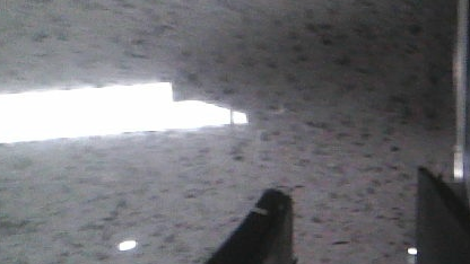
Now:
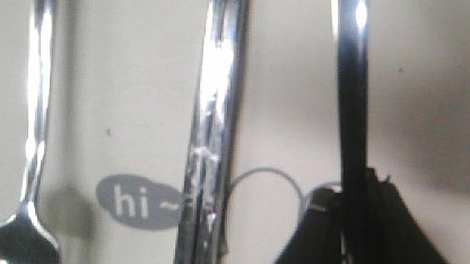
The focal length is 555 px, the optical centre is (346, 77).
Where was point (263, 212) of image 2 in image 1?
out of view
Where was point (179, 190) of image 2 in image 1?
out of view
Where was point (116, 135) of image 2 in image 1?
out of view
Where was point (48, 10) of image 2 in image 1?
out of view
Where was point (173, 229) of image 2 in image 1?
out of view
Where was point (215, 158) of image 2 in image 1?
out of view
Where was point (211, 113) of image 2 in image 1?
out of view
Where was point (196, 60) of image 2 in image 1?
out of view
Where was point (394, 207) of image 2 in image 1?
on the gripper
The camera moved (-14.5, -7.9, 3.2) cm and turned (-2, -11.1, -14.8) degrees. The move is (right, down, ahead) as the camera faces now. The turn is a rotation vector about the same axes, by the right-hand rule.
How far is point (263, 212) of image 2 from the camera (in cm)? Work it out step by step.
Same point in image 1: out of view, so can't triangulate
Depth ≈ 17.3 cm
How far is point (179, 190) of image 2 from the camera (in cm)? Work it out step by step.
Same point in image 1: out of view, so can't triangulate
Depth ≈ 17.6 cm
